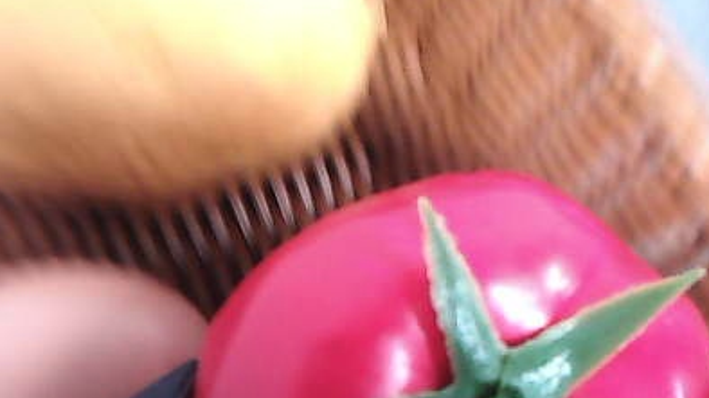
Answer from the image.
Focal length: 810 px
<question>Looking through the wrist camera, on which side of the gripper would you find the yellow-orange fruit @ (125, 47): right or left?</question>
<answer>left</answer>
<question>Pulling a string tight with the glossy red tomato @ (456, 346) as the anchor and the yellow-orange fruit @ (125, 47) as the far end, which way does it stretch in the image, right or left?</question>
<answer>left</answer>
